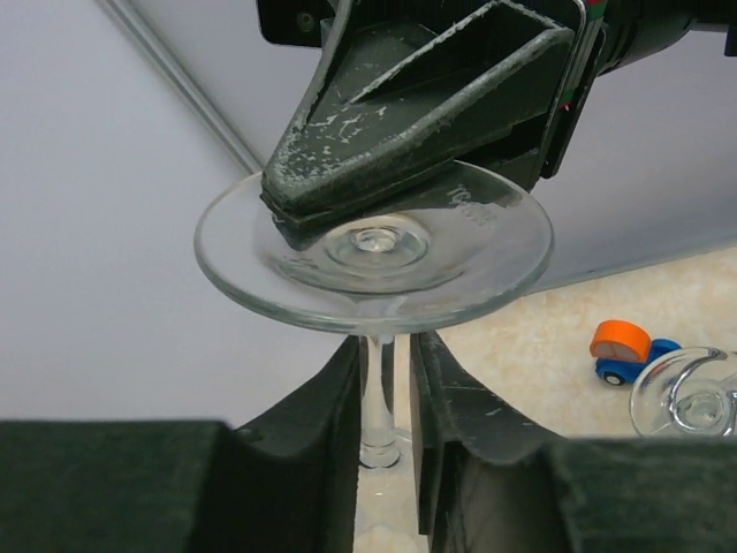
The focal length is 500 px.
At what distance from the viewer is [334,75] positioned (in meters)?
0.131

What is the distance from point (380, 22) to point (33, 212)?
566 millimetres

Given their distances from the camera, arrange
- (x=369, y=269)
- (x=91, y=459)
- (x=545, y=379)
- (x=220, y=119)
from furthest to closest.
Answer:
(x=220, y=119) → (x=545, y=379) → (x=369, y=269) → (x=91, y=459)

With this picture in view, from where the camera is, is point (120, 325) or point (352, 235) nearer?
point (352, 235)

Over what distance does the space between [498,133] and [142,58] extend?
2.505 ft

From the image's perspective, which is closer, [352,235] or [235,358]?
[352,235]

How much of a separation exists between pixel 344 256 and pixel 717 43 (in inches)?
26.40

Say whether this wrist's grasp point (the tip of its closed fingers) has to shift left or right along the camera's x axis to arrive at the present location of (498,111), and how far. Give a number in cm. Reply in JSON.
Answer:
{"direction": "right", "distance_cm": 2.4}

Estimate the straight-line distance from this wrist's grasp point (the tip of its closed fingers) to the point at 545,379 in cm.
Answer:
58.3

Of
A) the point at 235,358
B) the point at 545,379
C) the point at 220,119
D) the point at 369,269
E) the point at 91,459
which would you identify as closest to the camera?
the point at 91,459

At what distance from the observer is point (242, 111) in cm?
79.0

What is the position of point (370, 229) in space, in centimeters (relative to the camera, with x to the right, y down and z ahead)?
(0.1, -1.1, 11.4)

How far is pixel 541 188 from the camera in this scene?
0.749 metres

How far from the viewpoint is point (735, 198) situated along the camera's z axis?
2.223 feet

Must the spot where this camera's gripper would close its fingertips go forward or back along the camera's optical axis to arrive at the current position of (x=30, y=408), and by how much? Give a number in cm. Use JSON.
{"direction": "forward", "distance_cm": 37.3}

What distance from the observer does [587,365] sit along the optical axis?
2.120 ft

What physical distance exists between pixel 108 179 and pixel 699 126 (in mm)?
770

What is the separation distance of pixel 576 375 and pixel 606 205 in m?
0.272

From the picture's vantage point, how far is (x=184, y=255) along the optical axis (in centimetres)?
71.5

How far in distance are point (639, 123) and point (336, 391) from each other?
0.700 metres

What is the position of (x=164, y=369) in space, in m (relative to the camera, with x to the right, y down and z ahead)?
(-0.261, 0.119, 0.649)

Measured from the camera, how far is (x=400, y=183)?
11.6cm

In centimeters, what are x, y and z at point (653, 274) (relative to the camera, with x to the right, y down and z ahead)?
(40.7, -0.3, 68.8)

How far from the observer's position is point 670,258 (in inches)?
28.11

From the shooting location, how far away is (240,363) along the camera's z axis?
2.450ft

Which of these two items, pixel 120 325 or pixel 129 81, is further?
pixel 129 81

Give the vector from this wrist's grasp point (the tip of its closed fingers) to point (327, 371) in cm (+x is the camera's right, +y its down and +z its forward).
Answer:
(-1.6, 0.2, -3.9)
